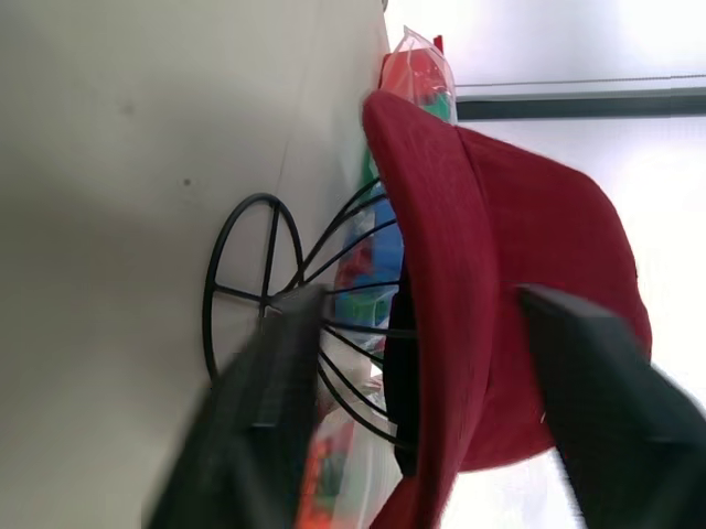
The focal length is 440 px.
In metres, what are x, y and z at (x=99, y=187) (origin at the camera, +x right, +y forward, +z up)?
(-0.074, 0.128, 0.023)

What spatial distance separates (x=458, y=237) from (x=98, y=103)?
109mm

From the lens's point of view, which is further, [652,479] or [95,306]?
[95,306]

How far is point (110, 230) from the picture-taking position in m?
0.133

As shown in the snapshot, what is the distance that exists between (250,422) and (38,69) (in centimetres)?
10.7

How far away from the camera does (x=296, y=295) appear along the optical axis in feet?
0.311

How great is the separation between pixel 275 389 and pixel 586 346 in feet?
0.173

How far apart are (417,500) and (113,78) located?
13.9cm

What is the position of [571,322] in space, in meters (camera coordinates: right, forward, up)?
(0.042, 0.081, -0.011)

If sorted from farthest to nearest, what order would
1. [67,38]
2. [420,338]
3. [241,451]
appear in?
[67,38] > [420,338] > [241,451]

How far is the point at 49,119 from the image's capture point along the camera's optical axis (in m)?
0.112

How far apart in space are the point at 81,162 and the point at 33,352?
2.09 inches

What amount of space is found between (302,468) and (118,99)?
119mm

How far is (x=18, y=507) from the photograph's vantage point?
0.365 ft

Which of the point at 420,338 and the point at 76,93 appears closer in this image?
the point at 420,338

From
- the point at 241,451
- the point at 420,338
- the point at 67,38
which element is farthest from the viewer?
the point at 67,38

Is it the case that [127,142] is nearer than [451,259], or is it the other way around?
[451,259]

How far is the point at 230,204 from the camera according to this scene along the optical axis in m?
0.189

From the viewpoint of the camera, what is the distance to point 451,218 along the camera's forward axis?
0.351ft

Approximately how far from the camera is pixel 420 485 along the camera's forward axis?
0.083 metres

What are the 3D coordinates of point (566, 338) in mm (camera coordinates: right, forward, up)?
(41, 80, -14)

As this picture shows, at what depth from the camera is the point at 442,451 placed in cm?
8.1

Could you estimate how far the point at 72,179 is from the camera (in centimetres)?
12.0
